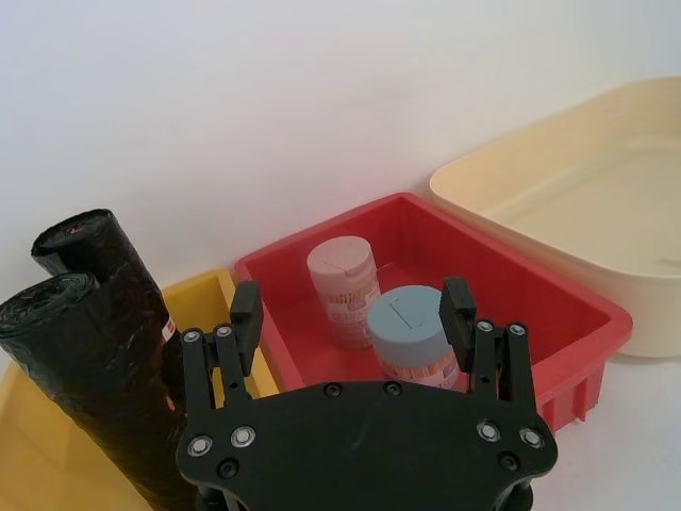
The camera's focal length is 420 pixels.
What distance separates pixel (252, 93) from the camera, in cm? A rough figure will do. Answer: 33 cm
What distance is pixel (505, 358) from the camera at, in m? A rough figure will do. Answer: 0.14 m
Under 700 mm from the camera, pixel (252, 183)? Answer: yes
